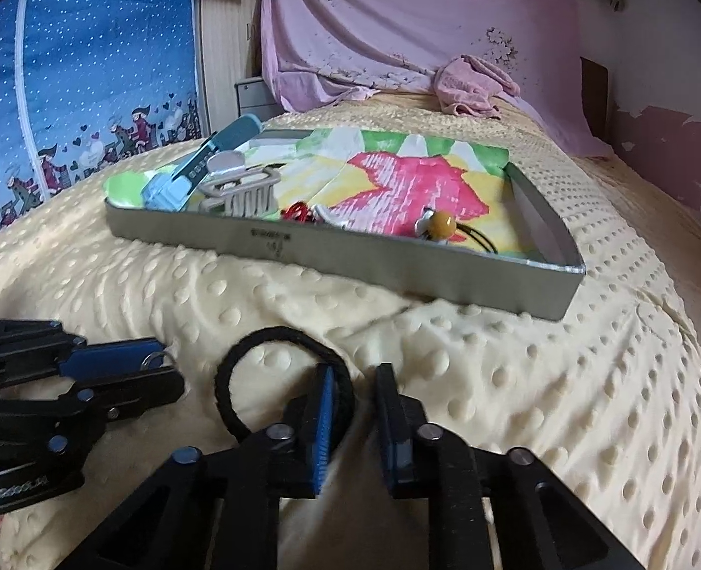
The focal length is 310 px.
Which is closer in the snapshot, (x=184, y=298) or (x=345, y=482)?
(x=345, y=482)

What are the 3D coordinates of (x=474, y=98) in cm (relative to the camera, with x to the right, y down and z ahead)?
(42.7, -64.7, 85.2)

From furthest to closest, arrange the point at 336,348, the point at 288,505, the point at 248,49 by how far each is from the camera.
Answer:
the point at 248,49, the point at 336,348, the point at 288,505

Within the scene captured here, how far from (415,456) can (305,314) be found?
84 mm

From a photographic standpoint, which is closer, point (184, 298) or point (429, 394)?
point (429, 394)

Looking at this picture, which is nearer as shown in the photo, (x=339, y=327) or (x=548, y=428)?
(x=548, y=428)

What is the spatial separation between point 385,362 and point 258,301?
0.066 metres

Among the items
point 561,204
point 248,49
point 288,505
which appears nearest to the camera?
point 288,505

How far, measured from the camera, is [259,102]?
1.232 m

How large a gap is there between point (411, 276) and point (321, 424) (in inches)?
3.54

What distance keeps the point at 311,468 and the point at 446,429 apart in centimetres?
3.8

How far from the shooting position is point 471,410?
3.90 inches

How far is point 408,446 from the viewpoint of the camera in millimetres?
70

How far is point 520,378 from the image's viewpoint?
0.106 m

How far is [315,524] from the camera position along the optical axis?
0.072 meters

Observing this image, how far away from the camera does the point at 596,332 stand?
13.1 centimetres

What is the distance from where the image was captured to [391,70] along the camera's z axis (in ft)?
3.562

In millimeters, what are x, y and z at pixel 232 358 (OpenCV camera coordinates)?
(-48, 29, 115)

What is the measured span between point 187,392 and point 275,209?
157 mm

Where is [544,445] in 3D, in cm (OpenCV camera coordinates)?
(7.2, 5.8, 8.4)

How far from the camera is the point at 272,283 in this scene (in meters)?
0.150

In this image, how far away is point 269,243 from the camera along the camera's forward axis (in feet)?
0.520

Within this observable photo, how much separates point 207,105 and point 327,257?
1378 mm
